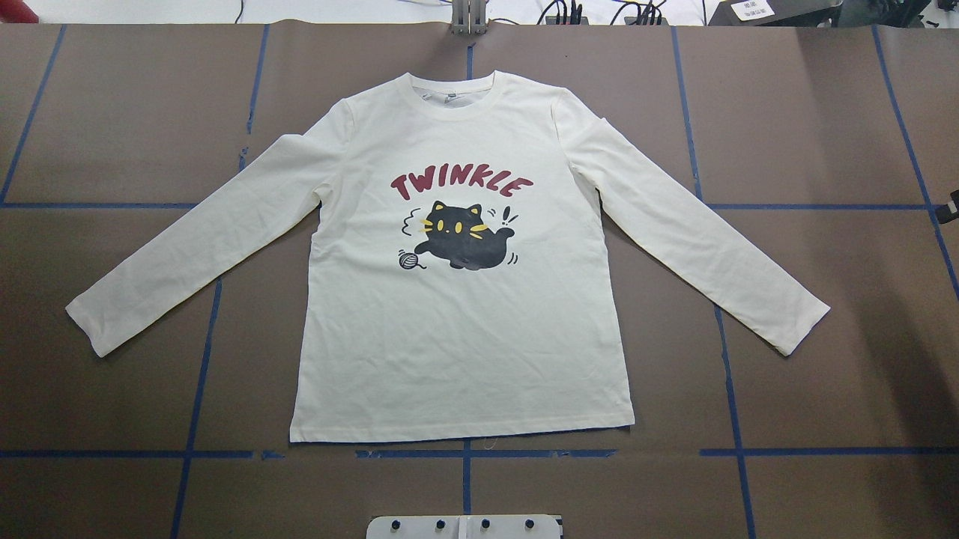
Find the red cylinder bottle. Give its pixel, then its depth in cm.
(11, 11), 111.0 cm
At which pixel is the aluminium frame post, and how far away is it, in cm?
(469, 17), 99.3 cm
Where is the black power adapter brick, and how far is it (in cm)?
(804, 13), 112.3 cm
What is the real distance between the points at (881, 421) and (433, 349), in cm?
68.4
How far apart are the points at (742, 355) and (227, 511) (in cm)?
79.3
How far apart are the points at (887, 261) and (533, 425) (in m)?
0.66
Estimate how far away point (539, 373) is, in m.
0.80
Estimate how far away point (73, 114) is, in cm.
95.3
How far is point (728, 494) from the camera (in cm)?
74.1
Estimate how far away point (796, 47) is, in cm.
103.1
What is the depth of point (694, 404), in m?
0.79
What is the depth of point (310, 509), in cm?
73.1
